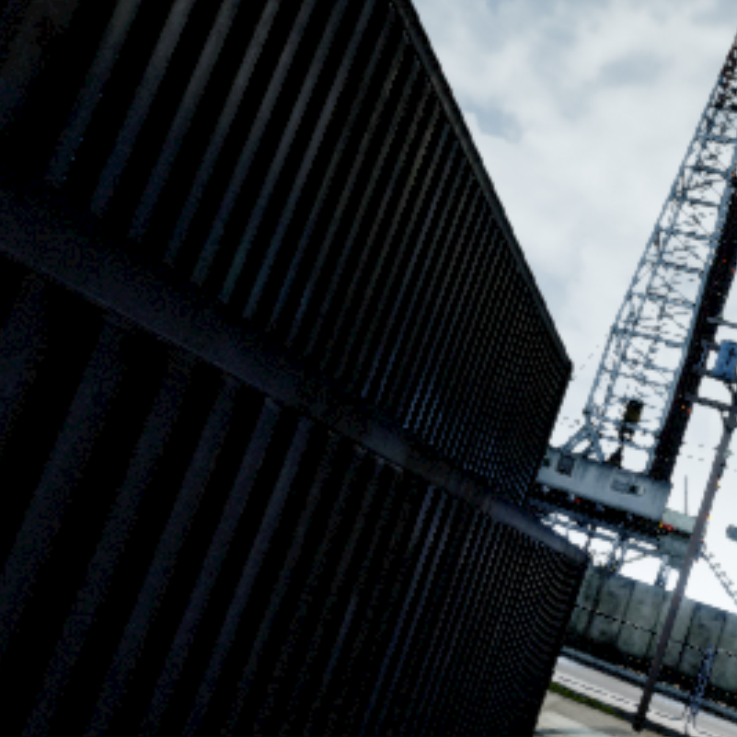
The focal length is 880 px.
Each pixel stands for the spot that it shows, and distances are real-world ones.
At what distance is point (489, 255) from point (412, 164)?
2593 mm

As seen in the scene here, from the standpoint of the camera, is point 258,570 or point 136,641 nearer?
point 136,641

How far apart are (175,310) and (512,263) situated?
8071 mm

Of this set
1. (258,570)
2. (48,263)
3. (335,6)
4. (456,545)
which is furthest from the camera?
(456,545)

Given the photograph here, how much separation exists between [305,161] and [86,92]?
1877 millimetres

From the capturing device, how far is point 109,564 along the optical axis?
8.52 feet

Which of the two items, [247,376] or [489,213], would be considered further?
[489,213]

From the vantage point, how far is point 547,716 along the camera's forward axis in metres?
16.3

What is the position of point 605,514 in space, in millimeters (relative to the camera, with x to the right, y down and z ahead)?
(11362, 6962, 41000)

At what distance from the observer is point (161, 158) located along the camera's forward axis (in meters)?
4.54

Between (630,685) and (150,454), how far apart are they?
30582 mm

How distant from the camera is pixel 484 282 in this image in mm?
9524

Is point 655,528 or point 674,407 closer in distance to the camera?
point 655,528

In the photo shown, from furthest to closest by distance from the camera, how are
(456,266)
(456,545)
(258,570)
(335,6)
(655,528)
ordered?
(655,528) → (456,266) → (456,545) → (335,6) → (258,570)

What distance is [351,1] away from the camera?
226 inches

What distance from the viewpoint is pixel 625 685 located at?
94.8 feet

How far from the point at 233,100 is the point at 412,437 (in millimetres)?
2060

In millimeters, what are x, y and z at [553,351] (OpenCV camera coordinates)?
(2855, -259, 13372)

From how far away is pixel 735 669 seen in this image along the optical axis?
32173mm

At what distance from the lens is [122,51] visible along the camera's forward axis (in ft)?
13.7

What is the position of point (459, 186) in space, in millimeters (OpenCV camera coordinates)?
(858, -1680, 8194)

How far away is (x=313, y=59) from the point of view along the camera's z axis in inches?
216

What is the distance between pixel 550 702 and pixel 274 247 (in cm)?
1537
